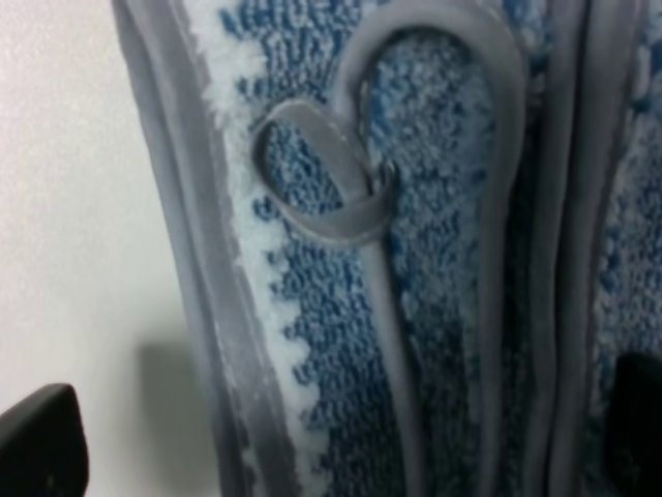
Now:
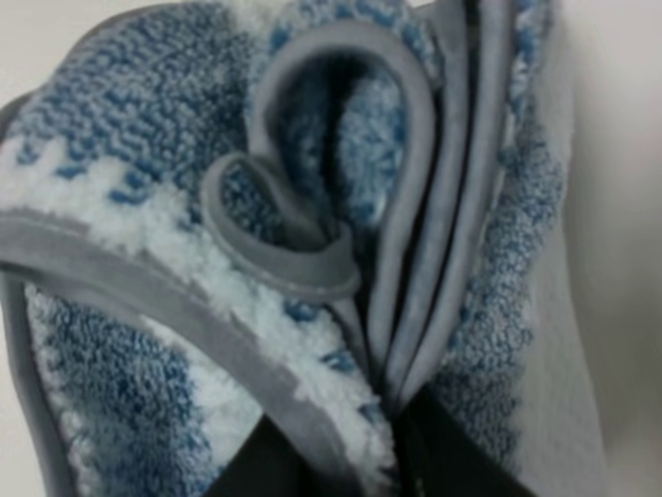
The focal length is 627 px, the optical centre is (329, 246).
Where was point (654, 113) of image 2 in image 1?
out of view
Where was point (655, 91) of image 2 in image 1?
out of view
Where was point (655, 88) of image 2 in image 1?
out of view
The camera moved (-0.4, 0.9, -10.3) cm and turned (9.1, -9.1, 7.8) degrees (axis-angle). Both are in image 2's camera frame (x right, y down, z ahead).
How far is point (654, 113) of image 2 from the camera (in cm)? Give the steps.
Match in image 1: out of view, so can't triangulate
Depth by eye: about 23.3 cm
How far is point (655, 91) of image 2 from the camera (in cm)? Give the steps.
Match in image 1: out of view, so can't triangulate
Depth by eye: about 23.3 cm
